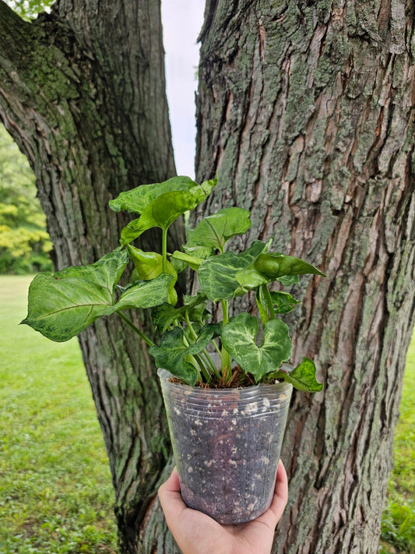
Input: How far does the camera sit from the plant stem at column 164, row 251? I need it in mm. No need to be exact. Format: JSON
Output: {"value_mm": 505}
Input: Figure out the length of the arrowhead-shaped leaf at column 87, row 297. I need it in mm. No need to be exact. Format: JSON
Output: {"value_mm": 122}
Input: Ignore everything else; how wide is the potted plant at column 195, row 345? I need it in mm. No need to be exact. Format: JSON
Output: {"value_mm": 241}
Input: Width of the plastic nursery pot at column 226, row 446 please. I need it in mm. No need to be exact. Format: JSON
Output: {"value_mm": 118}
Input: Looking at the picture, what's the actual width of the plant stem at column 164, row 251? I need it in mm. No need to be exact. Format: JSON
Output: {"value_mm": 5}
